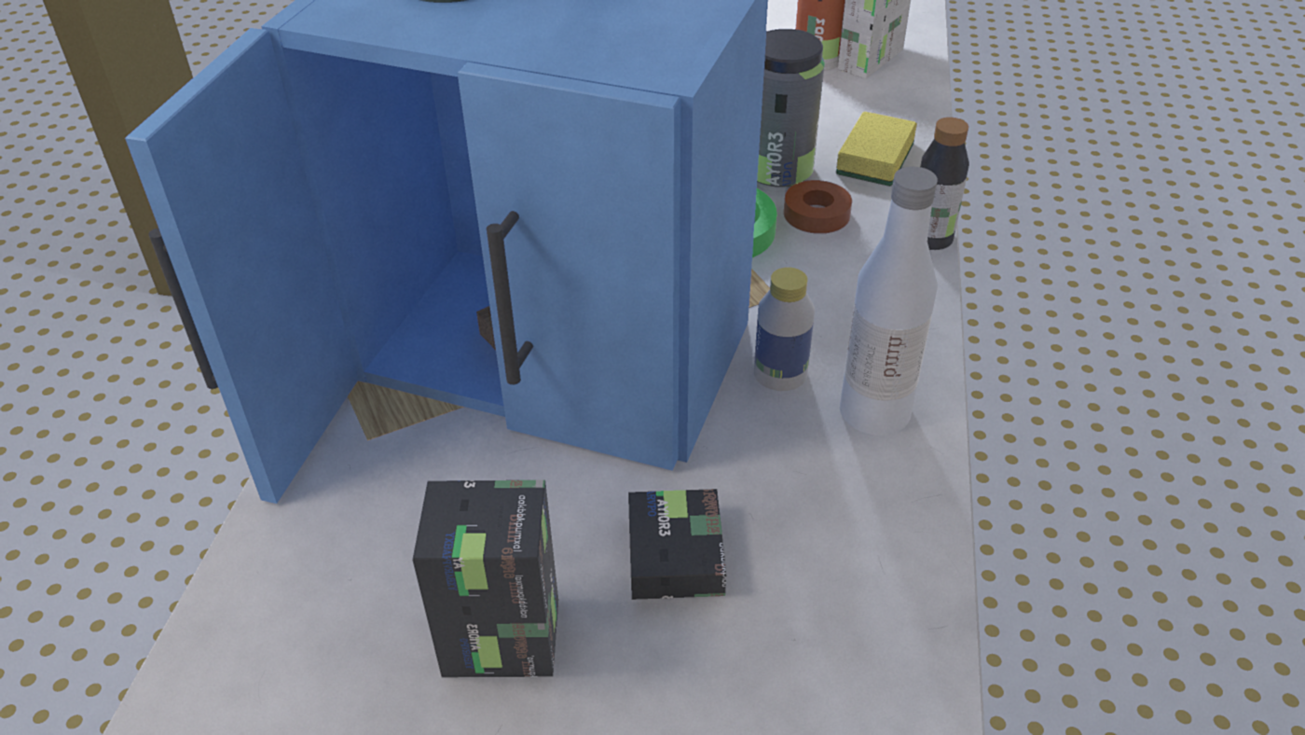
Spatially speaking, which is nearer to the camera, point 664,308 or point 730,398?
point 664,308

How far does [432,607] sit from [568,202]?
279mm

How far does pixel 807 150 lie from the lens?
117.8 cm

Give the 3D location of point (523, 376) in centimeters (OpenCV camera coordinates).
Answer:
(-10.2, 0.7, 88.8)

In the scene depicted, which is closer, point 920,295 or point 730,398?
point 920,295

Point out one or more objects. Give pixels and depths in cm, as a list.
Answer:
- box (488, 577): 69.4 cm

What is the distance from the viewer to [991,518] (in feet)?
6.29

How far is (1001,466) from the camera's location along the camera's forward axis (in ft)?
6.58

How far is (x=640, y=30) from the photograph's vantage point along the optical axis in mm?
757

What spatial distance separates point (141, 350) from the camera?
225.5 cm

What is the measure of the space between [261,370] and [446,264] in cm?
29.2

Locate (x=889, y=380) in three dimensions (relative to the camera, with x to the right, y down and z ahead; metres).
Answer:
(0.187, 0.010, 0.892)

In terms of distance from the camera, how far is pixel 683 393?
861 millimetres

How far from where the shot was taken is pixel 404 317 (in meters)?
1.03

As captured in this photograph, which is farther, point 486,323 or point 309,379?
point 486,323

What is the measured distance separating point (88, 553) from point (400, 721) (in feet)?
4.51

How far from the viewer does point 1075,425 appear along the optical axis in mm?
2077

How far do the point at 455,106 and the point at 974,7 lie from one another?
2738mm
